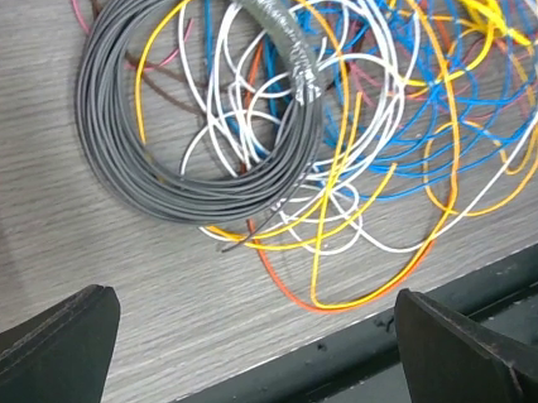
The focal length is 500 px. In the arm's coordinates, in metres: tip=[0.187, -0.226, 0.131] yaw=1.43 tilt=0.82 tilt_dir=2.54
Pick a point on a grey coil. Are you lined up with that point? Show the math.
Grey coil: pixel (154, 188)
Going straight down, the gripper lands at: (157, 241)
Error right in the picture ~ -0.004 m
Error up in the picture ~ 0.027 m
Picture right, in the arm's axes = (cos(yaw), sin(yaw)) = (cos(1.43), sin(1.43)) = (0.140, 0.990)
Picture up, in the arm's axes = (-sin(yaw), cos(yaw)) = (-0.990, 0.140)
Move = error right * picture right + error up * picture up = -0.004 * (0.140, 0.990) + 0.027 * (-0.990, 0.140) = (-0.027, 0.000) m
New position = tip + move = (0.187, -0.226) + (-0.027, 0.000) = (0.160, -0.226) m
Distance to move = sqrt((-0.027)**2 + 0.000**2) = 0.027 m
Lined up (within 0.02 m)? 0.027 >= 0.02, so no
